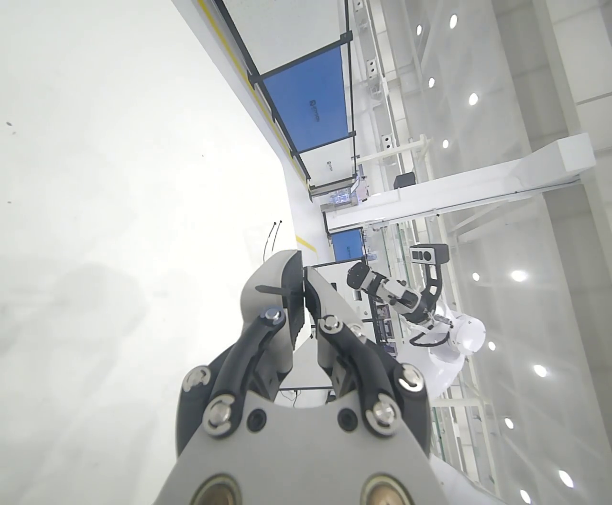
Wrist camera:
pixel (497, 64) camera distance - 116.7 in
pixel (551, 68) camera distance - 102.3 in
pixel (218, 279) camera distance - 11.6 in
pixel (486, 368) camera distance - 150.2 in
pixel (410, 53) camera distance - 159.6 in
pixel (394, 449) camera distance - 2.0 in
